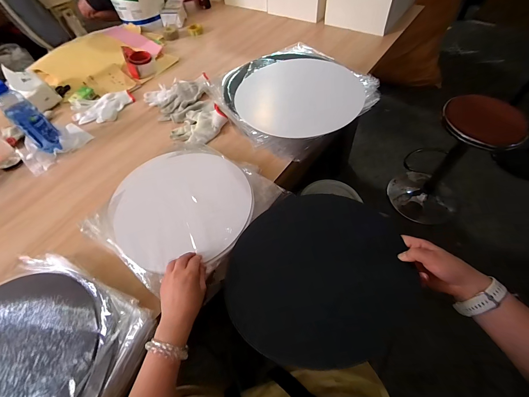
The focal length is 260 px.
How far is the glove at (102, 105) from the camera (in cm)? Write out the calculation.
Endpoints: (73, 111), (134, 100)
Actual size ≈ 21.2 cm
Size in pixels = √((134 − 73)² + (111 − 100)²) = 62 px
Depth = focal length × actual size ÷ size in pixels = 260 × 21.2 ÷ 62 = 88.9 cm
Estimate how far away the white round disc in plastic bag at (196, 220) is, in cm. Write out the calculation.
Endpoints: (255, 167), (148, 290)
Actual size ≈ 36.9 cm
Size in pixels = √((255 − 148)² + (290 − 167)²) = 163 px
Depth = focal length × actual size ÷ size in pixels = 260 × 36.9 ÷ 163 = 58.9 cm
